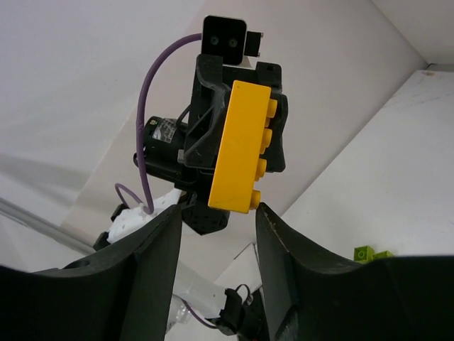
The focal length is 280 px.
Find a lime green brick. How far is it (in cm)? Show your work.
Location: (364, 253)
Edge pixels: (354, 254), (373, 254)
Span in the image = 373 − 354 = 19 px
Actual span ≈ 3.5 cm
Depth = focal length × actual span / span in the image = 280 × 3.5 / 19 = 51.6 cm
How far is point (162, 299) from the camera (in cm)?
10.5
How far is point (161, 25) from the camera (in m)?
0.71
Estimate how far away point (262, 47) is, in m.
0.71
